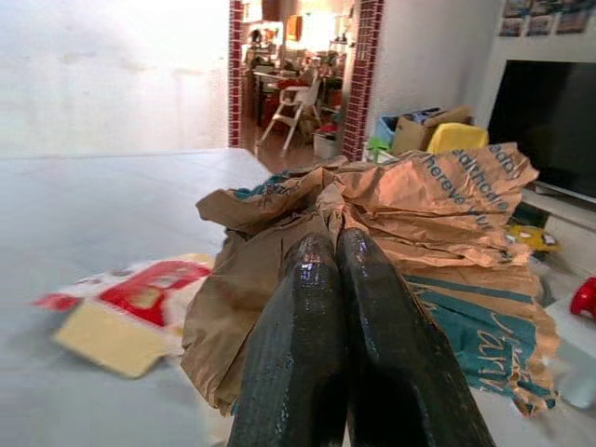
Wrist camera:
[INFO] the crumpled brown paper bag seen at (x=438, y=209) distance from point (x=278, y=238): 5.6 cm
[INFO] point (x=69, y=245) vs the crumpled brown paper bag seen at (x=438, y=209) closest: the crumpled brown paper bag seen at (x=438, y=209)
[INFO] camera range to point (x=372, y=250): 8.1 cm
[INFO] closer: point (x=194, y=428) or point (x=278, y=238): point (x=278, y=238)
